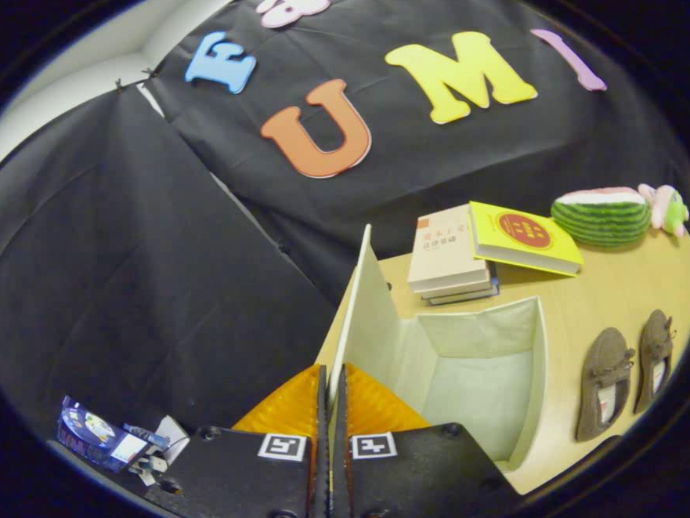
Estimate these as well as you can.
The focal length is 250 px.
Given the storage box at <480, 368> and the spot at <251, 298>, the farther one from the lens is the spot at <251, 298>.
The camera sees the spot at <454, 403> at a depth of 33 cm.
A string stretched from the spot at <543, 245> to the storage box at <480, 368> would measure 31 cm.
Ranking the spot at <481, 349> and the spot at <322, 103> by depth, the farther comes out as the spot at <322, 103>.
